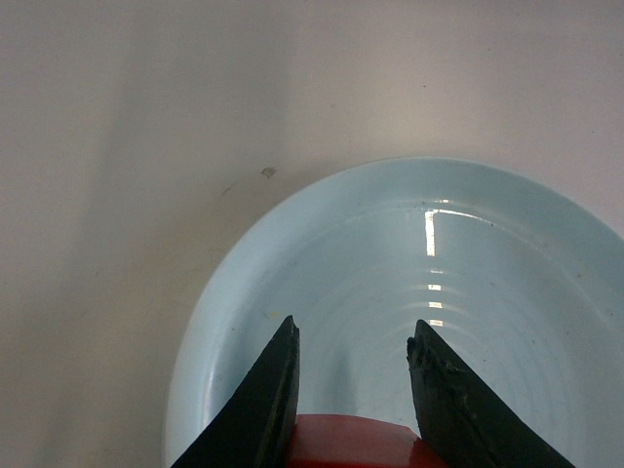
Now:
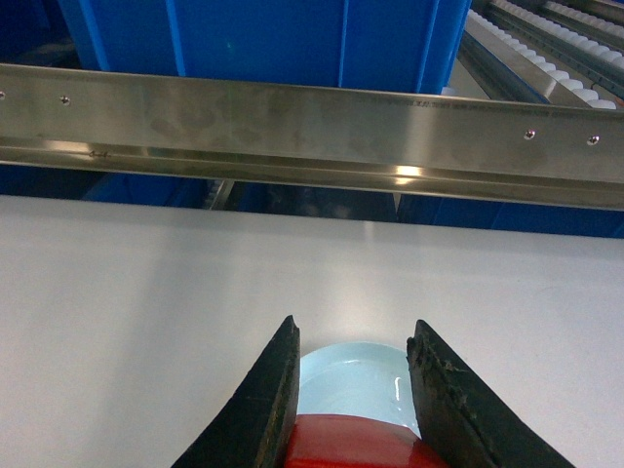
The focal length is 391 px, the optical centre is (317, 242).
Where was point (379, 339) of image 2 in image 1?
[464, 156]
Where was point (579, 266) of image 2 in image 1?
out of view
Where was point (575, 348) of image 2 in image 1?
out of view
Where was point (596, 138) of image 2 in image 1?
out of view
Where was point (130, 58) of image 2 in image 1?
out of view
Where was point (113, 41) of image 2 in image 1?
out of view
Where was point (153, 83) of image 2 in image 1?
out of view
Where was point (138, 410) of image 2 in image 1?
out of view
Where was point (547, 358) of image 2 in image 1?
out of view
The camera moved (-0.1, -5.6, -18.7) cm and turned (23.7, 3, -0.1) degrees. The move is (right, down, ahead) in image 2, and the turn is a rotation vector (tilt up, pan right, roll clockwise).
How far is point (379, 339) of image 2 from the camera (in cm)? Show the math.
Match in image 1: (464, 156)
Lens distortion: small
Corrected for the turn = (464, 156) rotated by (-23.7, -3, 0.1) degrees = (440, 320)
Disparity in x = 440 - 379 = 61 px
Pixels from centre = 440 - 317 = 123 px
Depth = (focal length × move right - pixels from centre × move ahead) / disparity = (391 × (-0.1) - 123 × (-18.7)) / 61 = (-39.1 - (-2300.1)) / 61 = 2261 / 61 = 37.1 cm
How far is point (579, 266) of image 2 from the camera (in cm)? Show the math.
Match in image 1: out of view, so can't triangulate
Depth by eye ≈ 44.3 cm
